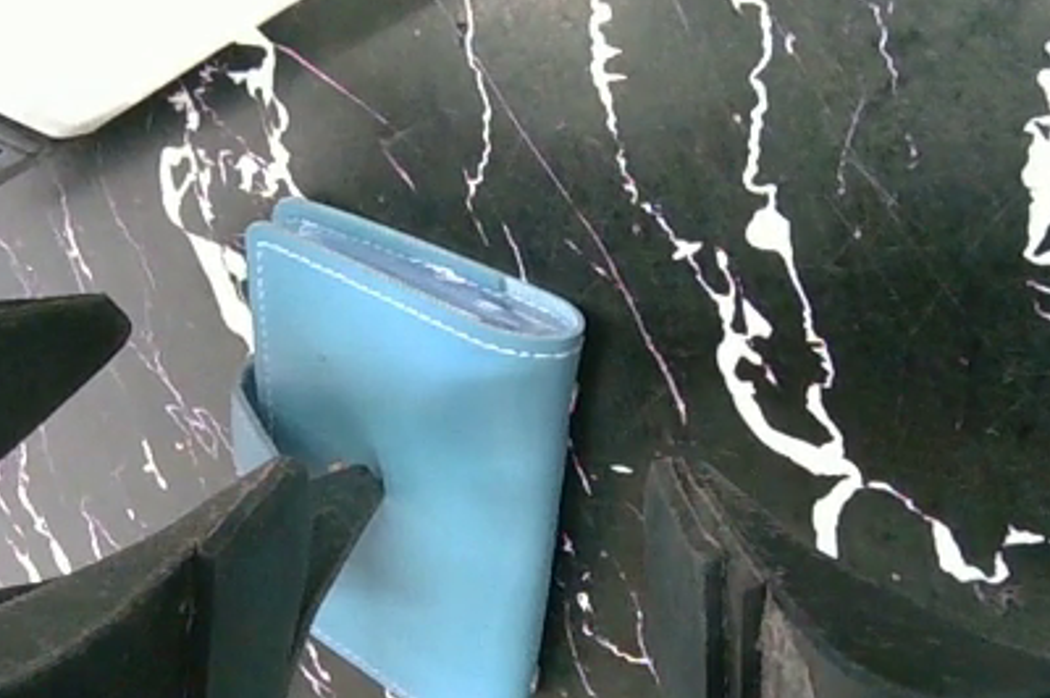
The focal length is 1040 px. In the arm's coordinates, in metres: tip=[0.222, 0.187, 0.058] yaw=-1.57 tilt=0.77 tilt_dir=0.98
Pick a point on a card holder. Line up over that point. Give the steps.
Card holder: at (410, 363)
Spot straight below the gripper: (642, 365)
Offset right in the image ≈ -0.037 m
Offset up in the image ≈ -0.004 m
Image right, in the arm's axes = (cos(yaw), sin(yaw)) = (cos(-1.57), sin(-1.57)) = (0.001, -1.000)
Image up, in the arm's axes = (-sin(yaw), cos(yaw)) = (1.000, 0.001)
Move = offset right × image right + offset up × image up = -0.037 × (0.001, -1.000) + (-0.004) × (1.000, 0.001) = (-0.004, 0.037) m
New position = tip + move = (0.222, 0.187) + (-0.004, 0.037) = (0.218, 0.224) m
Length of the move = √((-0.004)² + 0.037²) = 0.037 m
Lined up before moving (within 0.02 m)? 0.037 ≥ 0.02, so no
